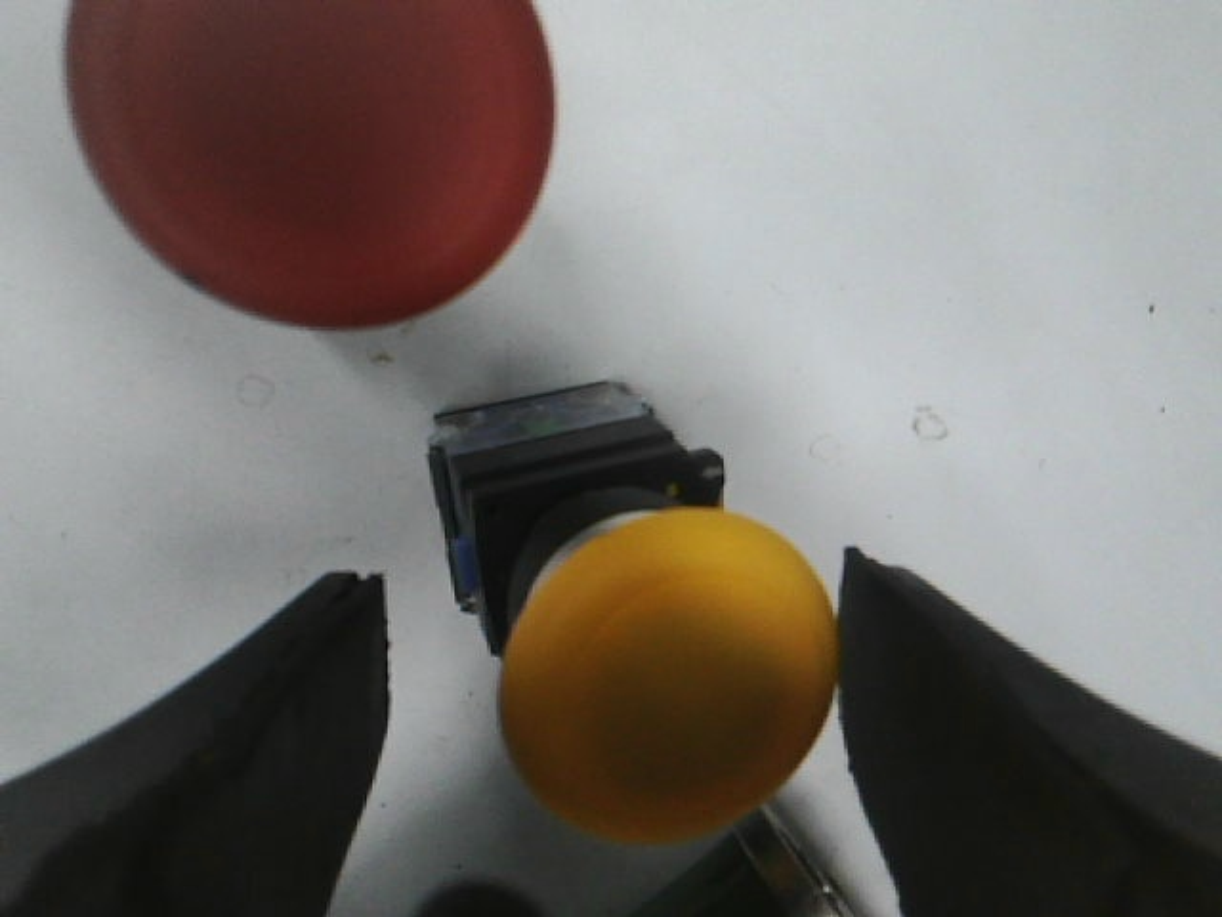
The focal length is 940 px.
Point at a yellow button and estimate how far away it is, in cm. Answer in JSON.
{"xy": [669, 679], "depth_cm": 9.8}
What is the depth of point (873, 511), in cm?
19.7
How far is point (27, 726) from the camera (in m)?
0.157
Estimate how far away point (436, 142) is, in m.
0.080
